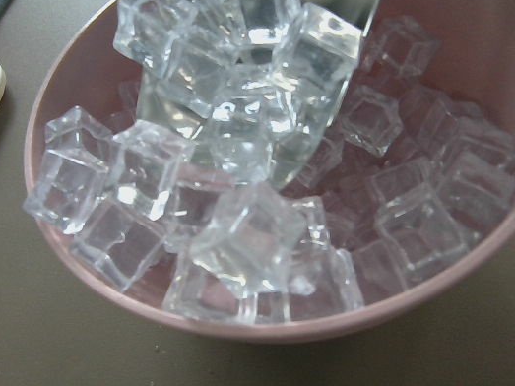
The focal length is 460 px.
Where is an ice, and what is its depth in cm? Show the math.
Position in the image: (118, 243)
Edge pixels: (89, 217), (148, 265)
Apparent size = √((148 - 89)² + (265 - 217)²) = 76 px
True size ≈ 2.8 cm
Depth = focal length · true size / apparent size = 460 · 2.8 / 76 = 16.9 cm
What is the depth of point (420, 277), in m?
0.142
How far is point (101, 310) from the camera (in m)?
0.247
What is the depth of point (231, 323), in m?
0.130
